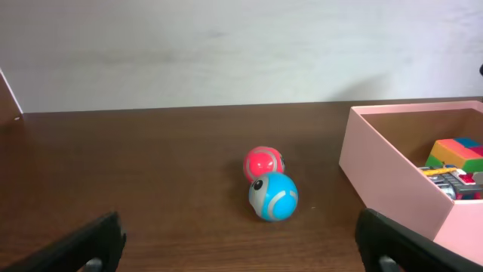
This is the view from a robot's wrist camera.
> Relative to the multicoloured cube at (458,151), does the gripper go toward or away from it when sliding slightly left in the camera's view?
away from
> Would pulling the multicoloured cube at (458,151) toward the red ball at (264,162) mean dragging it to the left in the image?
yes
